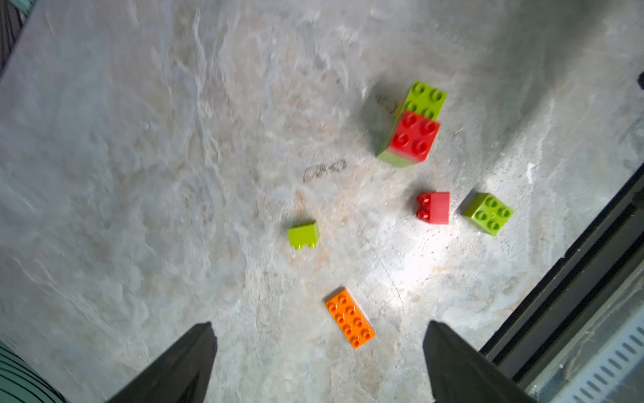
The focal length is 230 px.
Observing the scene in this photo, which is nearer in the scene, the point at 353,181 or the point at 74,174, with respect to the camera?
the point at 353,181

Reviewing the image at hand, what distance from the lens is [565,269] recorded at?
0.839 feet

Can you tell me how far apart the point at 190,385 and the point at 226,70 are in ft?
0.979

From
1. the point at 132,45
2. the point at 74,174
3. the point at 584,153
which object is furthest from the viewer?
the point at 74,174

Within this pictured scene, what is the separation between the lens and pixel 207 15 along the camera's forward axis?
0.274m

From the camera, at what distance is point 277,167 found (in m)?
0.280

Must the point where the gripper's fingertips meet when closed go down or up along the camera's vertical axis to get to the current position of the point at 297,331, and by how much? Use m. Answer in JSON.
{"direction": "down", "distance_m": 0.104}

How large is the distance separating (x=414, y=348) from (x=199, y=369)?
0.921ft

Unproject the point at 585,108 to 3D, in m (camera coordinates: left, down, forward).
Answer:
(-0.288, -0.097, 0.242)

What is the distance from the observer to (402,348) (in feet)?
0.933

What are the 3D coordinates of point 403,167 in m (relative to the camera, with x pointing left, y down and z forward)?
(-0.101, -0.041, 0.265)

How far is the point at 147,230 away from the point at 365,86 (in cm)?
32.9

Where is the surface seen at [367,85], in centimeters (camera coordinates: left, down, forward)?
(-5.8, -13.0, 26.2)

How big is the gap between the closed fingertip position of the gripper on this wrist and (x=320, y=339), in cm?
22.7

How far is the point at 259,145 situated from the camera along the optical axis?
0.280 metres

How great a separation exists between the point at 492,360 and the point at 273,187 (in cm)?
33.4

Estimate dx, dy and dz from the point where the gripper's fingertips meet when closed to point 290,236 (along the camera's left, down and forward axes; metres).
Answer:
(0.031, -0.017, 0.158)

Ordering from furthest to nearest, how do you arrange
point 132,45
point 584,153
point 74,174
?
point 74,174, point 132,45, point 584,153

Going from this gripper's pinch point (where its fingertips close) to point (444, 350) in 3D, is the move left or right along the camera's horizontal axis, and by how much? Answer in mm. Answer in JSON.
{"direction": "right", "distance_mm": 45}

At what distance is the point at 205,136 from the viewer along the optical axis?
286mm

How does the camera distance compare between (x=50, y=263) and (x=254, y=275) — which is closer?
(x=254, y=275)

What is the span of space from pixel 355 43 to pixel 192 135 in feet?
0.735

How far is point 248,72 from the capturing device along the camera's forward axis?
27.5 centimetres

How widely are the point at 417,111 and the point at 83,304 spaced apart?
1.603ft

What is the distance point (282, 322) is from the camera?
29.5 cm

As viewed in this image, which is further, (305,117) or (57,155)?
(57,155)

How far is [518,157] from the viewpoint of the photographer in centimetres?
25.3
